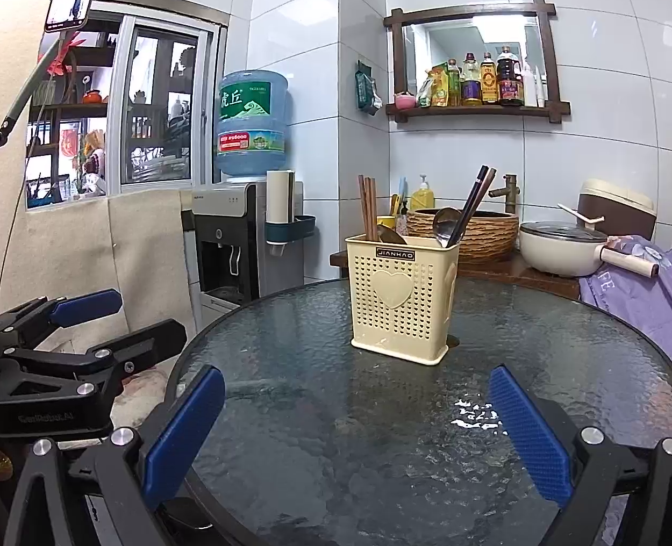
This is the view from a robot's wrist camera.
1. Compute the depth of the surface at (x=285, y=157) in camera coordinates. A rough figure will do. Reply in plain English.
From the lens, the surface at (x=285, y=157) is about 119 centimetres away.
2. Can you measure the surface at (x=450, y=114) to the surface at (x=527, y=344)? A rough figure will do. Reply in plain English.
In the real scene, the surface at (x=450, y=114) and the surface at (x=527, y=344) are separated by 107 centimetres, point to point.
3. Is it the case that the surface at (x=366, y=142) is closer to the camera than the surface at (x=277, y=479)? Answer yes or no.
no
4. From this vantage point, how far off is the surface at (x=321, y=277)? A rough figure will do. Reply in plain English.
The camera sees the surface at (x=321, y=277) at a depth of 126 centimetres.
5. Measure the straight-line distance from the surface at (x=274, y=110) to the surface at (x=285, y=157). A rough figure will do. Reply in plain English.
The estimated distance from the surface at (x=285, y=157) to the surface at (x=274, y=110) is 19 centimetres.
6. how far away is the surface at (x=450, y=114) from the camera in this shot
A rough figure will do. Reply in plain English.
The depth of the surface at (x=450, y=114) is 118 centimetres.
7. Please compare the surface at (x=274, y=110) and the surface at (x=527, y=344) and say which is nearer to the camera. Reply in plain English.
Of the surface at (x=274, y=110) and the surface at (x=527, y=344), nearest the camera position is the surface at (x=527, y=344).
